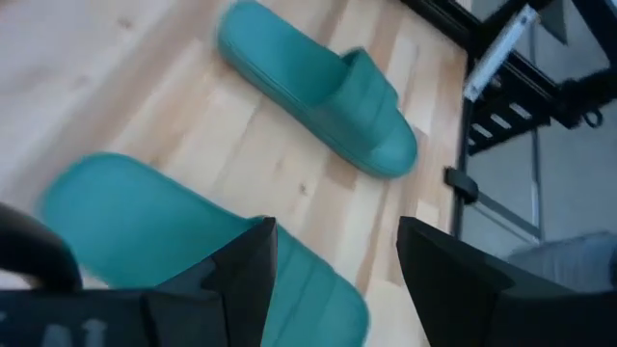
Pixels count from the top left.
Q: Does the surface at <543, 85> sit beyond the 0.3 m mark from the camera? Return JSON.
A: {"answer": true}
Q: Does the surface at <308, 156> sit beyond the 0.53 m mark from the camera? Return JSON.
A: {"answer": false}
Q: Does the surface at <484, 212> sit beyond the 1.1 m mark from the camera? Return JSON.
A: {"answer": true}
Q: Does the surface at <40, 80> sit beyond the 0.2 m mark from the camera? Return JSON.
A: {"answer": true}
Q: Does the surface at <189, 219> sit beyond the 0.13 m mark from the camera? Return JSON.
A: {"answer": true}
